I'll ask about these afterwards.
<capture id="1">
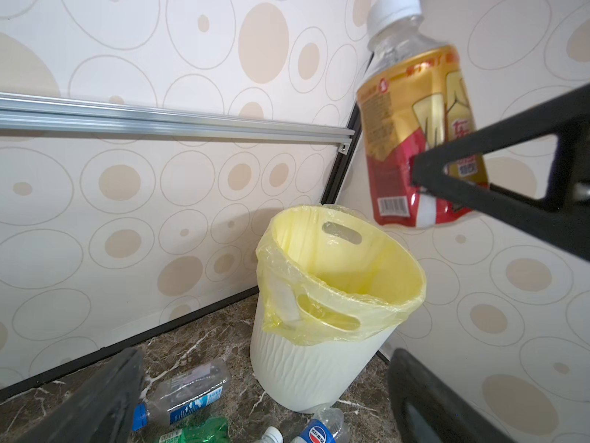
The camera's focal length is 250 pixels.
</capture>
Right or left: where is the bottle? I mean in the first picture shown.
right

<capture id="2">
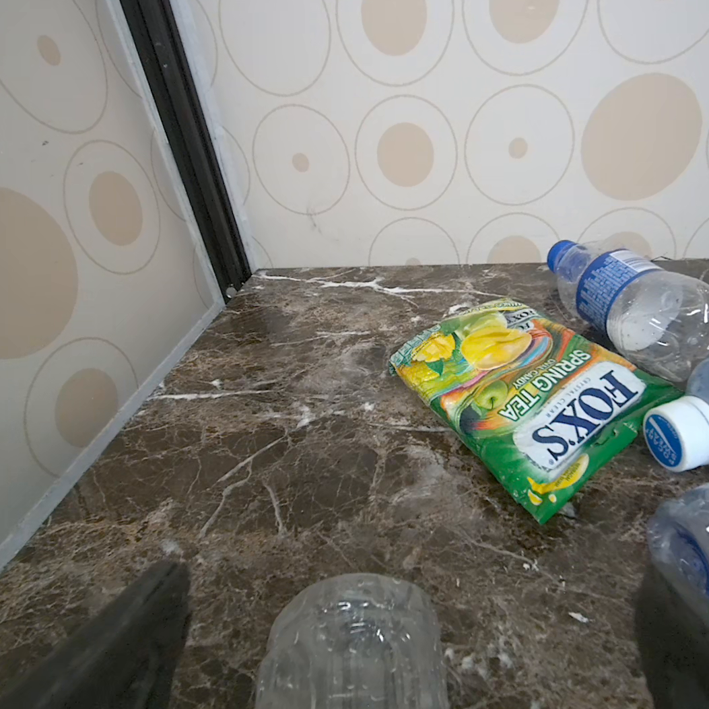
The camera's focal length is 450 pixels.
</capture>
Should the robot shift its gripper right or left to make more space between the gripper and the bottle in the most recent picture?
left

